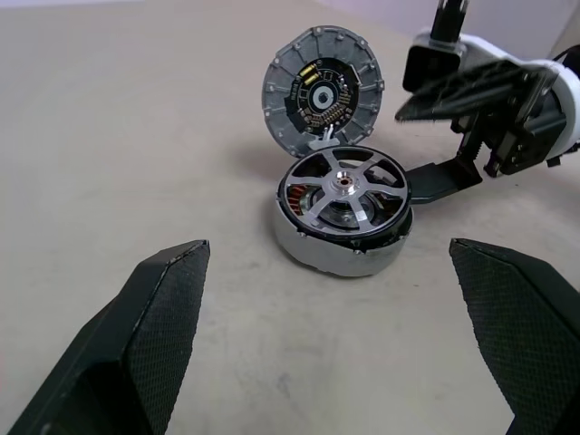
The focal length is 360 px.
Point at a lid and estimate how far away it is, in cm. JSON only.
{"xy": [323, 88], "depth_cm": 25.0}
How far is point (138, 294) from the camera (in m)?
0.07
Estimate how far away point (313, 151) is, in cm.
25.4
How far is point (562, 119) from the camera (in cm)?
22.1
